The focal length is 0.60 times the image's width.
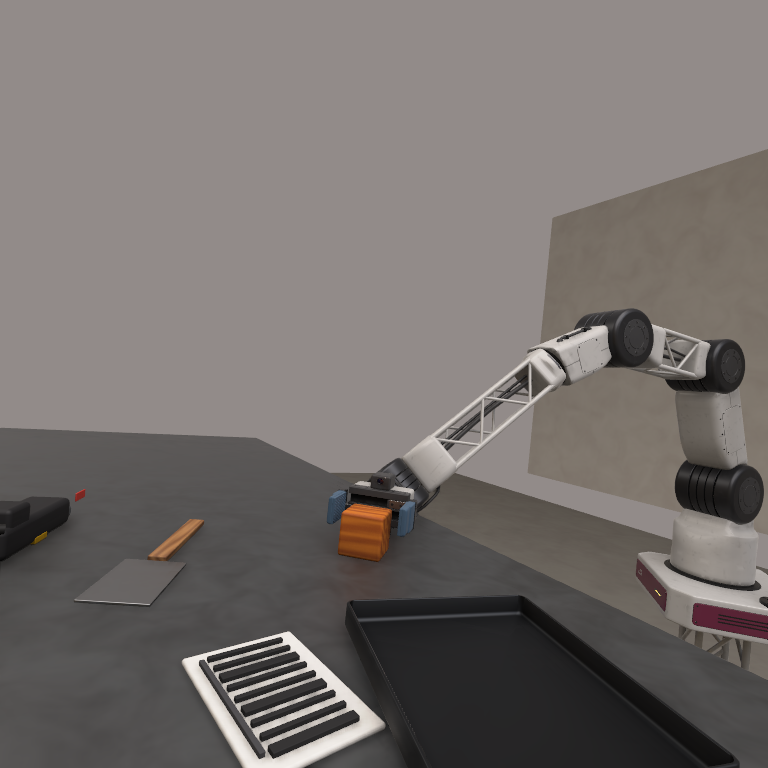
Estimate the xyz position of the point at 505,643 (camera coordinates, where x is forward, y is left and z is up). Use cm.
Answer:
(45.1, -11.5, -24.5)

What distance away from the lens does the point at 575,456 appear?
282.75 inches

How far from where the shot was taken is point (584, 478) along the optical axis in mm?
7016

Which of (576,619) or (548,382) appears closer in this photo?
(576,619)

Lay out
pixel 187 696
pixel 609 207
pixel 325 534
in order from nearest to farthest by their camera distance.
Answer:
pixel 187 696, pixel 325 534, pixel 609 207

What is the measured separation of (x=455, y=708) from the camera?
34.8 centimetres

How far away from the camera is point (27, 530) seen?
56.0 cm

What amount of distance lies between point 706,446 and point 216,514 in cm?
118.9

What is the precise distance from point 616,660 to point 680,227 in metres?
7.16

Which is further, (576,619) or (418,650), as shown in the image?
(576,619)

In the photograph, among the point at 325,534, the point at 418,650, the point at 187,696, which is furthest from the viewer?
the point at 325,534

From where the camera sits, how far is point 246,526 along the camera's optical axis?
29.04 inches

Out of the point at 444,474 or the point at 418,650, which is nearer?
the point at 418,650

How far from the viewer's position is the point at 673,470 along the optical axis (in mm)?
5965

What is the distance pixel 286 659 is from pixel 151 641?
12.0 centimetres

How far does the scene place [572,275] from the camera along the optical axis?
24.765ft

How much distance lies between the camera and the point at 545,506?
5361 mm

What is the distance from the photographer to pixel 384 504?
745mm

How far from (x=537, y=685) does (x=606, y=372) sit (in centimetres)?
720.1

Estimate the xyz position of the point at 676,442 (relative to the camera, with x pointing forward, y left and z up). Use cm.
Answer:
(596.7, -366.2, -73.2)

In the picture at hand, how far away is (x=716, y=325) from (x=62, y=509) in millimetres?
6776

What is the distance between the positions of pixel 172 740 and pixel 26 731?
8.8cm

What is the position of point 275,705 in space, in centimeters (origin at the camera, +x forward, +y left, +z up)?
(32.8, 7.5, -22.2)
